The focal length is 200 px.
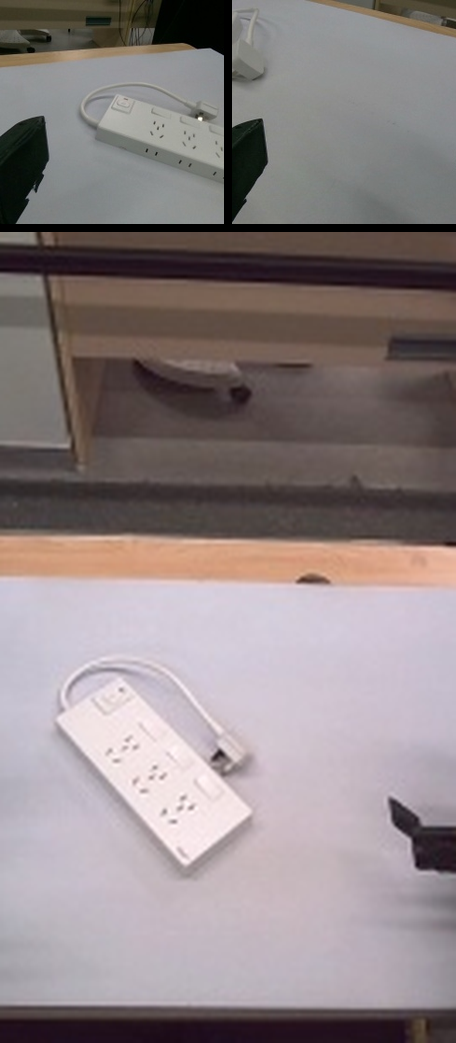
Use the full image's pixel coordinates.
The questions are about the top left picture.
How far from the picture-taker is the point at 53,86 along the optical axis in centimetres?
35.9

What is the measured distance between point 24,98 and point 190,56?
0.47 metres

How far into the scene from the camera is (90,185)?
22.3cm

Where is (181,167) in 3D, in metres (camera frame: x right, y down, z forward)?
(0.089, 0.071, 0.257)

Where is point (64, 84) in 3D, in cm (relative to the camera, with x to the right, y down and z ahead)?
(-8.6, -5.0, 37.0)

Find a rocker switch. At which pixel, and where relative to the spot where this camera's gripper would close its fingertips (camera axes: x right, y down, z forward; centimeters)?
(124, 103), offset (0.7, -2.0, 19.2)

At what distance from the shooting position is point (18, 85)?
344 millimetres

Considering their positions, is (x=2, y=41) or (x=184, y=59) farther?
(x=2, y=41)

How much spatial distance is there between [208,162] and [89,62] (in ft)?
1.04

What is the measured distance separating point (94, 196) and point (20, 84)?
236mm

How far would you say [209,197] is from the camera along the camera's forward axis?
0.23 metres

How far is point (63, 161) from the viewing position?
24.1 cm

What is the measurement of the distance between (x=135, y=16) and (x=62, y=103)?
4.996ft

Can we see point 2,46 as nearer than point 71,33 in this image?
Yes

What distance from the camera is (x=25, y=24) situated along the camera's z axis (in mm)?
1303

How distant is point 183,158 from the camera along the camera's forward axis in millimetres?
249

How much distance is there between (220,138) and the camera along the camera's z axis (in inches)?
11.10

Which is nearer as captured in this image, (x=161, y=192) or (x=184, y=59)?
(x=161, y=192)
